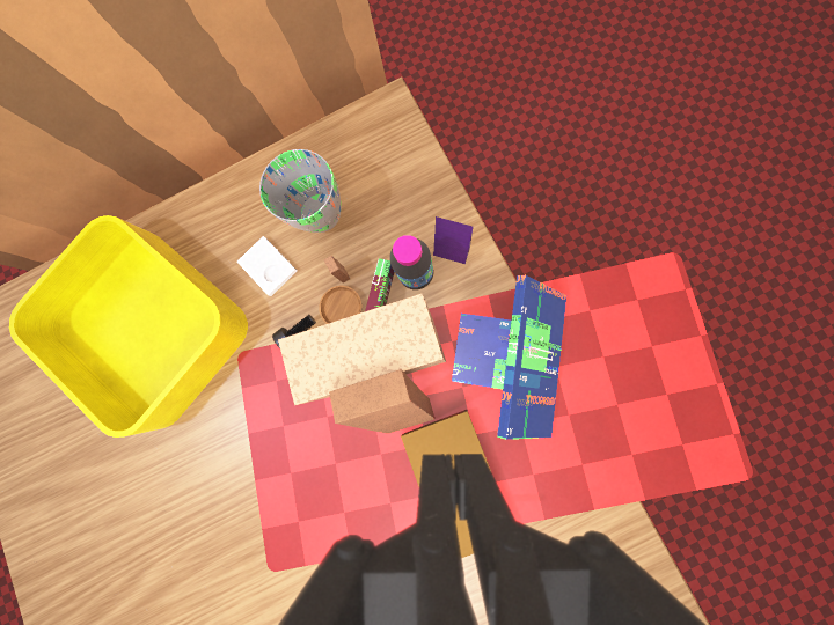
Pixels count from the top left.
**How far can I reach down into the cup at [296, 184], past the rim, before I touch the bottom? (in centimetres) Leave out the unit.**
8.4

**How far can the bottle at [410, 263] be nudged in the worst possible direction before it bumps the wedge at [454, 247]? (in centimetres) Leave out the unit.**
0.9

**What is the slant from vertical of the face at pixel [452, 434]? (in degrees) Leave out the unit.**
90

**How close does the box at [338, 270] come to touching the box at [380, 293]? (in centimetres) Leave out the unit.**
3.9

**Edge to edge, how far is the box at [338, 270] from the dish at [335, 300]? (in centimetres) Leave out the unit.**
0.5

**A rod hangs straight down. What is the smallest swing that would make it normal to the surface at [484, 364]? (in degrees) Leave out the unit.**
0

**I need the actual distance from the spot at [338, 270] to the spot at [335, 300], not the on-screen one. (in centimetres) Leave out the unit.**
5.8

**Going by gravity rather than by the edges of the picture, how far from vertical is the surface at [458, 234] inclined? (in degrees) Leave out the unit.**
16

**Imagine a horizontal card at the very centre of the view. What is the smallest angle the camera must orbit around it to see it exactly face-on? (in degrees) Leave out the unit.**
9

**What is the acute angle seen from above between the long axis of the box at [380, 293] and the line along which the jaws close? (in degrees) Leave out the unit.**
76

